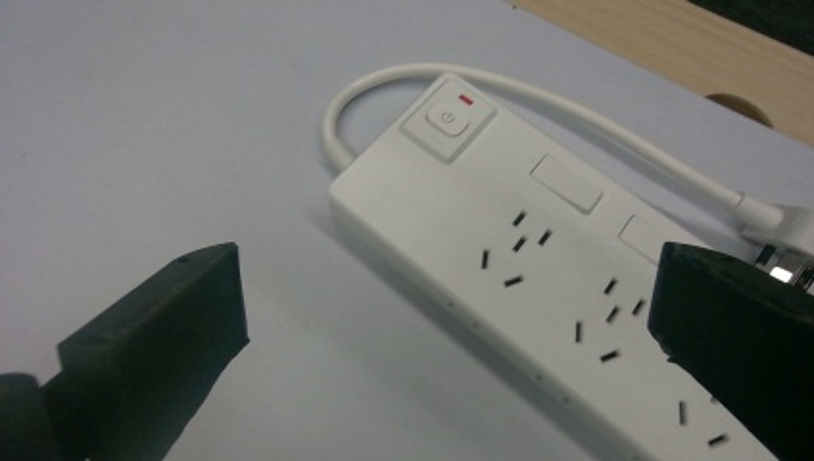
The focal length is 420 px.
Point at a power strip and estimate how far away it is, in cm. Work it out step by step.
Position in the image: (521, 237)
Endpoints: (516, 365), (646, 206)
Size in the image = sqrt((646 - 516)**2 + (365 - 206)**2) = 205 px
Real size ~ 8.5 cm
Distance = focal length * real size / size in the image = 420 * 8.5 / 205 = 17.4 cm
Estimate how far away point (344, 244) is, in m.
0.19
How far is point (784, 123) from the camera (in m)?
0.24
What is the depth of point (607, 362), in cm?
15.1
